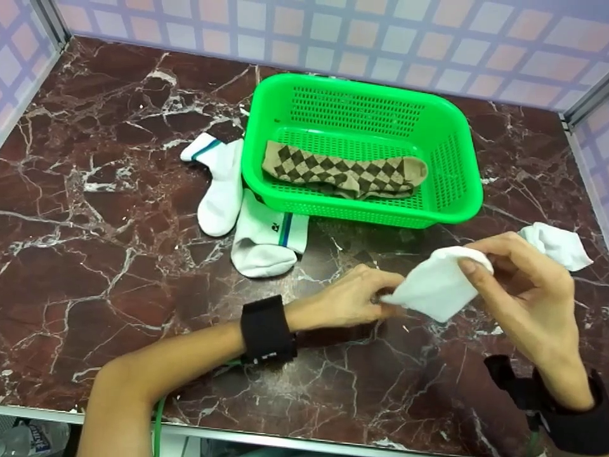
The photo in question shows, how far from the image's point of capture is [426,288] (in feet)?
1.203

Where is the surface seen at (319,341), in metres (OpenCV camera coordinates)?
(0.022, 0.166, 0.485)

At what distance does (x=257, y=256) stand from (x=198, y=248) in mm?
97

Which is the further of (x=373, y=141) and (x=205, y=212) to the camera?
(x=373, y=141)

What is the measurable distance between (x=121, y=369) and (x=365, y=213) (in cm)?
38.7

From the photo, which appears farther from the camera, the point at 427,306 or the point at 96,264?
the point at 96,264

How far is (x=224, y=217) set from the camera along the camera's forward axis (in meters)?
0.529

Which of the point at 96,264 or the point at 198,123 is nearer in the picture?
the point at 96,264

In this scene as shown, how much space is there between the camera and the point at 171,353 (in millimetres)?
366

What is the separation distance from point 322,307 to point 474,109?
63.9 centimetres

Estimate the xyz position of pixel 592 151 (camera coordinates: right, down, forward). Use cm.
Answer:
(65.8, -17.5, 80.2)

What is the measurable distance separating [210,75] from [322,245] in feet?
1.475

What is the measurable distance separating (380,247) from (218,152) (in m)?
0.328

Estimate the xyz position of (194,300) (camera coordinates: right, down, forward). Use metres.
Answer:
(-0.163, 0.108, 0.484)

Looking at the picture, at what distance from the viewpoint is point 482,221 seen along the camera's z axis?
2.077 ft

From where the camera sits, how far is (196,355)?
1.203 ft

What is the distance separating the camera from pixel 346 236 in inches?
22.57

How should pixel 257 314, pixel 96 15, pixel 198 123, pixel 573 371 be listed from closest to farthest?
pixel 573 371 → pixel 257 314 → pixel 198 123 → pixel 96 15

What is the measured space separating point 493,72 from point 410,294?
646 mm

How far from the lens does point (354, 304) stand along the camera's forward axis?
0.395 meters

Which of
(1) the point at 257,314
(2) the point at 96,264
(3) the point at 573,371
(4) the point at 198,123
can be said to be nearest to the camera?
(3) the point at 573,371

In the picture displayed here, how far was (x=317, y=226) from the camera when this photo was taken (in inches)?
22.65

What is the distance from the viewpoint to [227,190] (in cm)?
55.0
